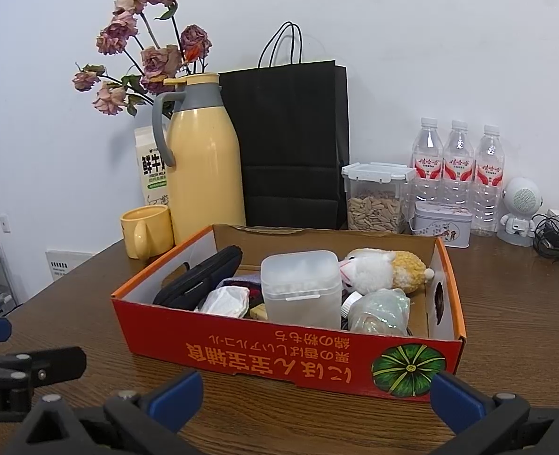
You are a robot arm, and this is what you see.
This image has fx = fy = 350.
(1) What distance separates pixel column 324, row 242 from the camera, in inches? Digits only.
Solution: 18.5
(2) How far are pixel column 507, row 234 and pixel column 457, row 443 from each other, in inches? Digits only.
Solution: 27.0
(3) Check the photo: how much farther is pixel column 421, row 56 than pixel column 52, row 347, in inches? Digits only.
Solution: 9.6
